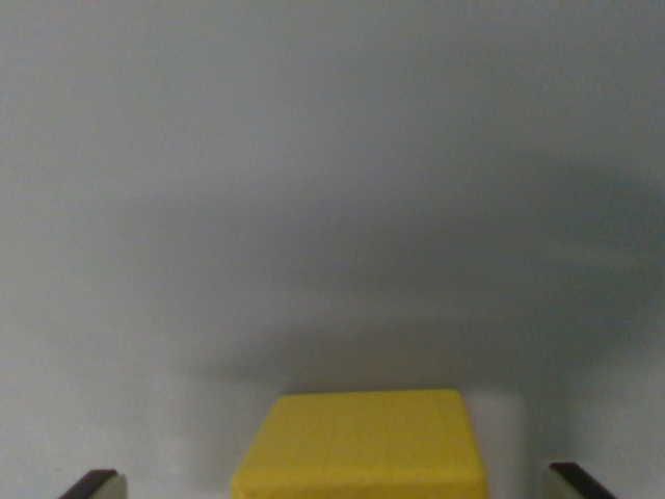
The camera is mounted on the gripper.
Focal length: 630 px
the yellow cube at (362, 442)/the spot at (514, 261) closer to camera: the yellow cube at (362, 442)
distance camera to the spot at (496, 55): 0.136 m
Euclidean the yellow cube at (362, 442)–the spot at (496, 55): 0.084 m
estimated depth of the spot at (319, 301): 0.147 m
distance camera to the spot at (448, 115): 0.139 m
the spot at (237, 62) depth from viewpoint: 0.141 m
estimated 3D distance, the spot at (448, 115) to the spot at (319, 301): 0.051 m
